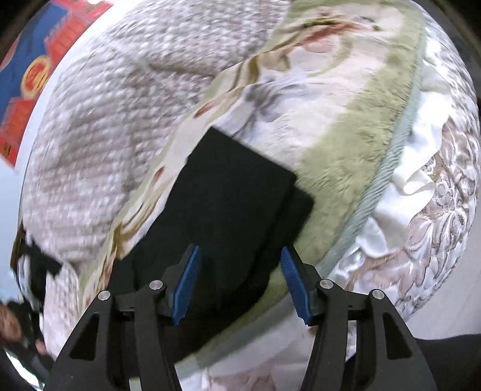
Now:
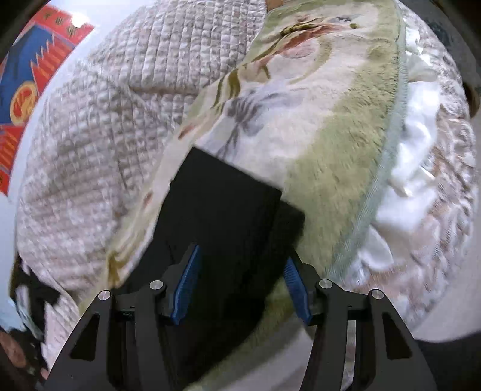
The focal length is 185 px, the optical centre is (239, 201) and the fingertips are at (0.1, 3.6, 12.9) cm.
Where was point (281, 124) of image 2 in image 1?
[298, 115]
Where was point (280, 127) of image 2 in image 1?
[297, 117]
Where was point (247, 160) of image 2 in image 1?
[263, 143]
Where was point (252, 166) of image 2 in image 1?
[267, 149]
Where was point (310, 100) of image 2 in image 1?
[327, 95]
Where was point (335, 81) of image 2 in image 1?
[352, 80]
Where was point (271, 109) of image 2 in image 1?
[290, 99]
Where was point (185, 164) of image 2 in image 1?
[203, 141]
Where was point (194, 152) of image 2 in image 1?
[211, 131]
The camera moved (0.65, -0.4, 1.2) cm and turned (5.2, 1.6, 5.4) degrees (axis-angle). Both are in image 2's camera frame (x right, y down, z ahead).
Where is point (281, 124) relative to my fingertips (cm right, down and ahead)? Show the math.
In image 1: (298, 115)
Lens distortion: too large to triangulate
Depth by eye ≈ 14.8 cm
Right of the camera ≈ 3.7 cm
Down from the camera ≈ -6.6 cm
Offset = (right, down, depth) − fingertips = (3.7, -6.6, 14.8) − (0.1, 3.6, 12.9) = (3.6, -10.2, 1.9) cm
Is that point where the fingertips would close? no
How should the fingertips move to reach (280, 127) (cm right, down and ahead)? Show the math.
In image 1: (297, 117)
Lens distortion: too large to triangulate
Depth by eye ≈ 14.7 cm
Right of the camera ≈ 3.5 cm
Down from the camera ≈ -6.4 cm
Offset = (right, down, depth) − fingertips = (3.5, -6.4, 14.7) − (0.1, 3.6, 12.9) = (3.4, -10.0, 1.8) cm
Is that point where the fingertips would close? no
